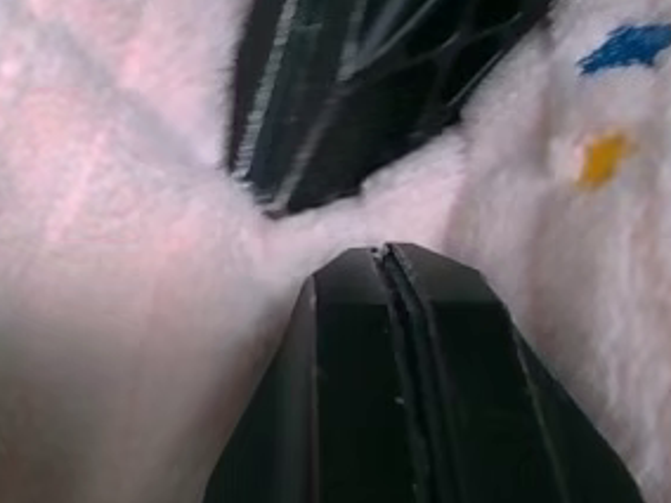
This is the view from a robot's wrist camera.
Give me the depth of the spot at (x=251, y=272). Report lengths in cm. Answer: About 9.3 cm
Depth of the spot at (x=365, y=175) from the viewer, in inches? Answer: About 4.2 in
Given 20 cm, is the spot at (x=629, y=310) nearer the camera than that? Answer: Yes
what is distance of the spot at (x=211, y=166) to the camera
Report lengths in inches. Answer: About 3.9 in
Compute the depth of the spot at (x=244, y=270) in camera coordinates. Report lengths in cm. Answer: About 9.2 cm
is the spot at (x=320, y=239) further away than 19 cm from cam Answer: No
